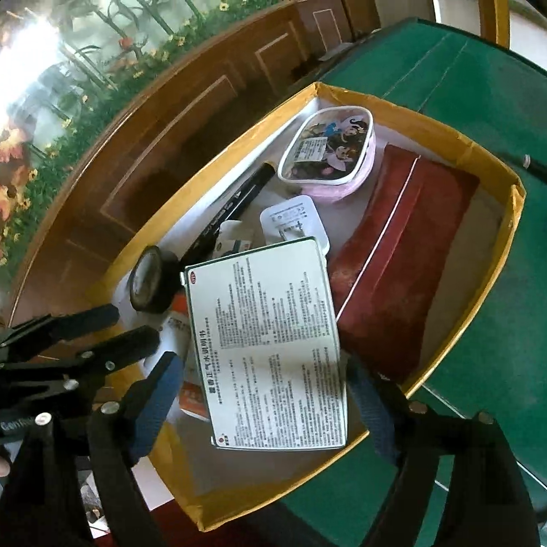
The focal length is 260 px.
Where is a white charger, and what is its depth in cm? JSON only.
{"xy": [294, 219], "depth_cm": 17.5}
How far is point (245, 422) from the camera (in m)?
0.120
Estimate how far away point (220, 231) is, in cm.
21.8
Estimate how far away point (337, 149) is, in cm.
17.6
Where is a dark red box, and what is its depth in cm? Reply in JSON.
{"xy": [402, 261], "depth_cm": 13.9}
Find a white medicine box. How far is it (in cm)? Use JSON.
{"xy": [267, 354], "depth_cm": 12.3}
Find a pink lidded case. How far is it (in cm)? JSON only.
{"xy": [330, 147], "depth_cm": 18.0}
